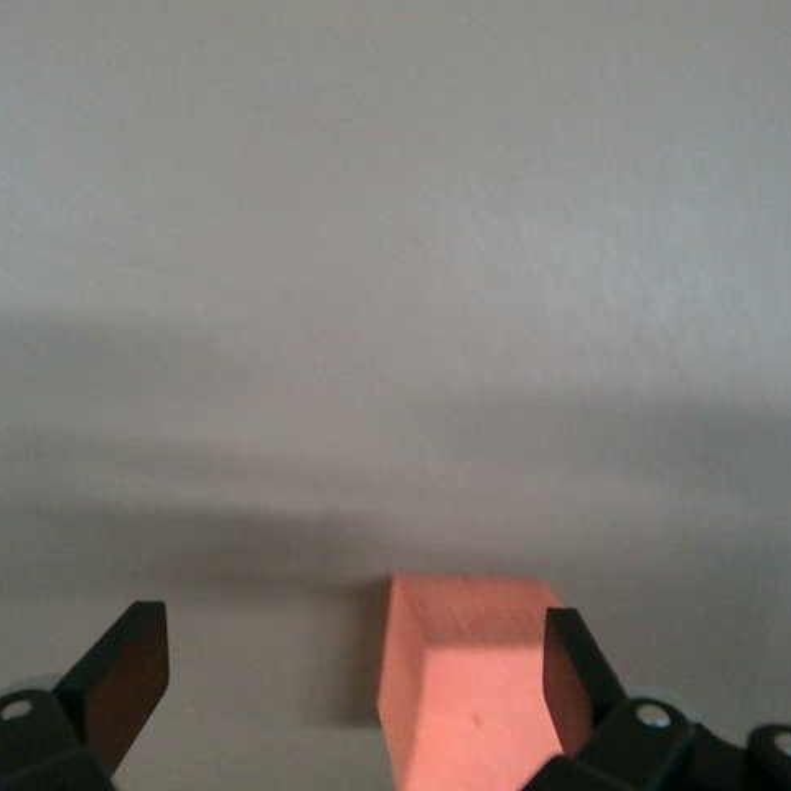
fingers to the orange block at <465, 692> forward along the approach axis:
3.3 cm
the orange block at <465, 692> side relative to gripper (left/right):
right
